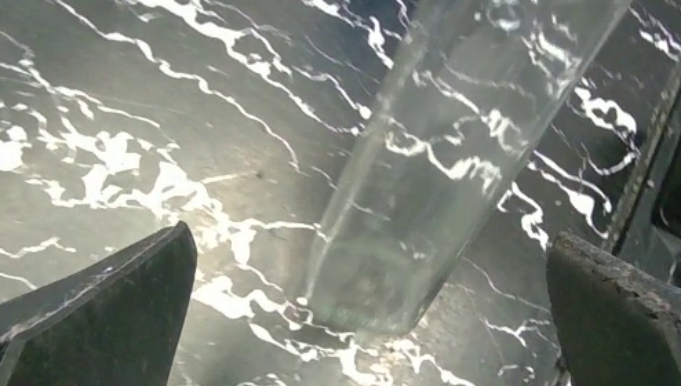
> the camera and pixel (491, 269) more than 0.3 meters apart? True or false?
True.
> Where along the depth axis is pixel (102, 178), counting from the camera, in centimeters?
32.3 centimeters.
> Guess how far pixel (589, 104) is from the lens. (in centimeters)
41.6 centimeters.
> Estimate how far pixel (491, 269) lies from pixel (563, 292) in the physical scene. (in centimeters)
22.4 centimeters.
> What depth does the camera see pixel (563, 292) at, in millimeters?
138 millimeters.
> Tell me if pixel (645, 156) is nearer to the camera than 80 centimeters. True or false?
True.
